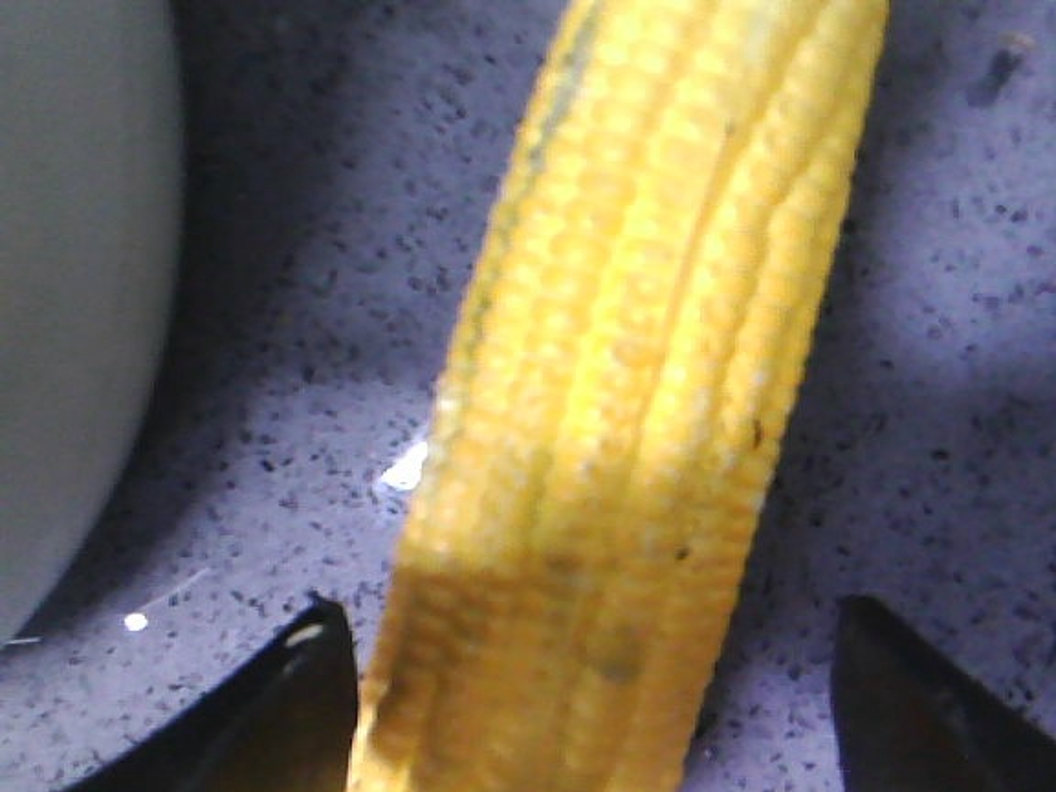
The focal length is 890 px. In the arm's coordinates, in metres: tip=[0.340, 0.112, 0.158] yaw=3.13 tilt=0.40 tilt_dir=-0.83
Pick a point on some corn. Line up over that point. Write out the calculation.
Corn: at (633, 338)
Spot straight below the gripper: (599, 664)
Error right in the image ~ 0.008 m
Error up in the image ~ 0.042 m
Image right, in the arm's axes = (cos(yaw), sin(yaw)) = (cos(3.13), sin(3.13)) = (-1.000, 0.012)
Image up, in the arm's axes = (-sin(yaw), cos(yaw)) = (-0.012, -1.000)
Move = error right * image right + error up * image up = 0.008 * (-1.000, 0.012) + 0.042 * (-0.012, -1.000) = (-0.009, -0.042) m
Goal = tip + move = (0.340, 0.112) + (-0.009, -0.042) = (0.331, 0.070) m
Length of the move = sqrt((-0.009)**2 + (-0.042)**2) = 0.043 m
Lined up to begin with (within 0.02 m)? 0.043 >= 0.02, so no
